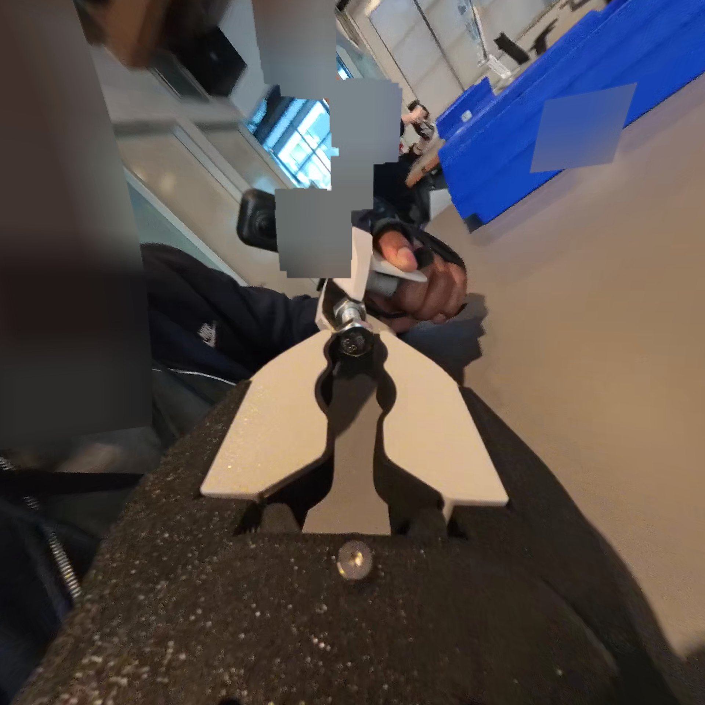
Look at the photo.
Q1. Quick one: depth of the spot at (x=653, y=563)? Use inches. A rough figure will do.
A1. approx. 4 in

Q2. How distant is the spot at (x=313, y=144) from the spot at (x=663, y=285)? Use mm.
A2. approx. 5628 mm

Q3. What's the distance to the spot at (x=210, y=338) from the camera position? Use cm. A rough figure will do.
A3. approx. 38 cm

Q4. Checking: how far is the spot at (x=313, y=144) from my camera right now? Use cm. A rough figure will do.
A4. approx. 469 cm

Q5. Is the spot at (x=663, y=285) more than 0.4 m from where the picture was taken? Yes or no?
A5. no

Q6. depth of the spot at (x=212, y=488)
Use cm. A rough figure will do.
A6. approx. 6 cm

